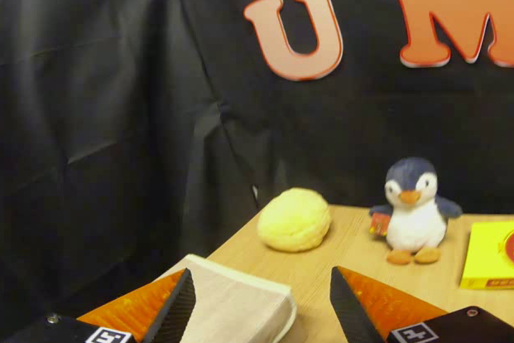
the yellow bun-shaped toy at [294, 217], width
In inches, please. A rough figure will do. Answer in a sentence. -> To fit around the yellow bun-shaped toy at [294, 217], the fingers should spread 7 in.
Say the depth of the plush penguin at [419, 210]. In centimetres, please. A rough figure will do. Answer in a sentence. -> Relative to the camera, the plush penguin at [419, 210] sits at a depth of 46 cm.
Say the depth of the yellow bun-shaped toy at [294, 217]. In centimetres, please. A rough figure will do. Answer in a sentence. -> Measured from the camera, the yellow bun-shaped toy at [294, 217] is 59 cm away.
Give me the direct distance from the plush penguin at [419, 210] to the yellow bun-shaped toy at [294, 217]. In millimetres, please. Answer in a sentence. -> The distance from the plush penguin at [419, 210] to the yellow bun-shaped toy at [294, 217] is 270 mm.
